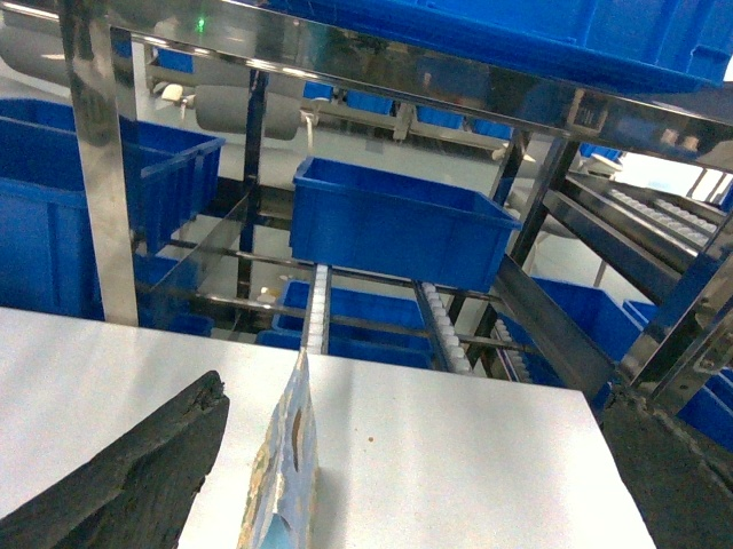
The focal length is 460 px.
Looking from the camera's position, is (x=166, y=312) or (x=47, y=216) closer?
(x=47, y=216)

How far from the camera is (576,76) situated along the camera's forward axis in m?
0.40

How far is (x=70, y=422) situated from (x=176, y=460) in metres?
0.43

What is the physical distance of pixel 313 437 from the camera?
364 mm

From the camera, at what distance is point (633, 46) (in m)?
0.37

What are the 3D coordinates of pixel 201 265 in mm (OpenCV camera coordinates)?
(-315, -34, 829)

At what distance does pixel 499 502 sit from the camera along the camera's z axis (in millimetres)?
440

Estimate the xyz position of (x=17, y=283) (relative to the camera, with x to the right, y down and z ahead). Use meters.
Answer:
(-0.443, -0.002, 0.566)

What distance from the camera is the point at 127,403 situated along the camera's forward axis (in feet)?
1.47

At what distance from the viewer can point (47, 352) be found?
1.548ft

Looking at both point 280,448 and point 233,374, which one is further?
point 233,374

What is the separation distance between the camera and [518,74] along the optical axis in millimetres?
373

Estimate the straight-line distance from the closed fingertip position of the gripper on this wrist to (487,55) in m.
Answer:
0.37

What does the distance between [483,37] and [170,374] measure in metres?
0.44

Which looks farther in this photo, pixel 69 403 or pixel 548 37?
pixel 69 403

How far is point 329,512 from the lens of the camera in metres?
0.40

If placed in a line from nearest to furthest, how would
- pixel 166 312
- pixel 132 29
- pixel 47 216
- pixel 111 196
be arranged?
1. pixel 132 29
2. pixel 111 196
3. pixel 47 216
4. pixel 166 312

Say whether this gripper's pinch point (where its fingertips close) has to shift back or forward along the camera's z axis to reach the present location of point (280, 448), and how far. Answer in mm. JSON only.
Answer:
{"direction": "forward", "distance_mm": 161}

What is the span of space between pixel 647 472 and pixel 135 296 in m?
0.52

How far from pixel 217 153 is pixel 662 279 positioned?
96.9 centimetres

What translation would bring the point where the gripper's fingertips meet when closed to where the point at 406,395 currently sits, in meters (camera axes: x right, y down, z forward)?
(0.026, 0.105, 0.430)

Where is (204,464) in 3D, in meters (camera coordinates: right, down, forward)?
(-0.035, 0.037, 0.092)

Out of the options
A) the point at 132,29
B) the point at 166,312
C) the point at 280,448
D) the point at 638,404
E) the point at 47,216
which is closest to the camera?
the point at 638,404

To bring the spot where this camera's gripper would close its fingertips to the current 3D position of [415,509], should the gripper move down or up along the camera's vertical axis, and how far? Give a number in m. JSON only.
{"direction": "down", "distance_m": 0.182}

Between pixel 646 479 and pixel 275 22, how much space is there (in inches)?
14.70

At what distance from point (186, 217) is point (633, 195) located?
1.16 metres

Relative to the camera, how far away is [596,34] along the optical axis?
1.199 ft
